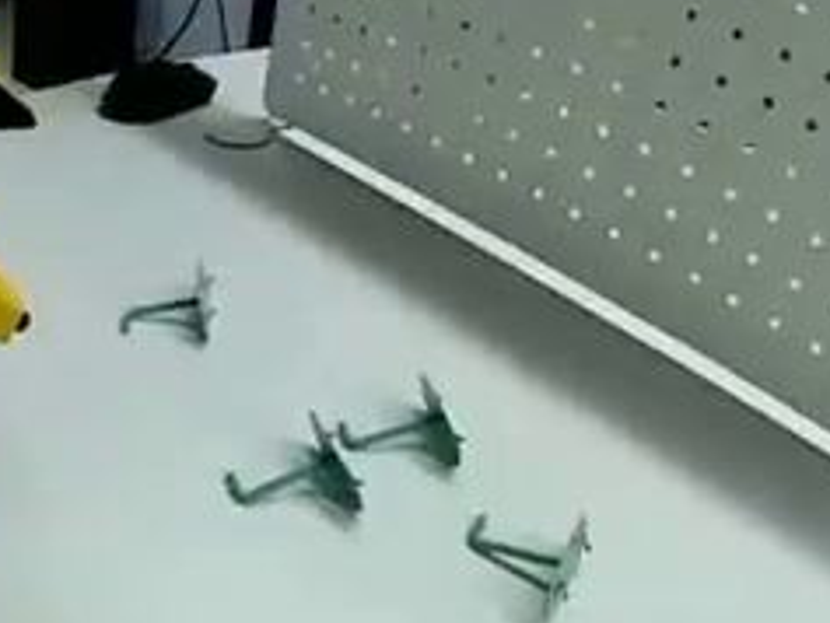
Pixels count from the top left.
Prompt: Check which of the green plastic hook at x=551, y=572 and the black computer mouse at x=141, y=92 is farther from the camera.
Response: The black computer mouse.

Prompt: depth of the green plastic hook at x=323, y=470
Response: 28.1 centimetres.

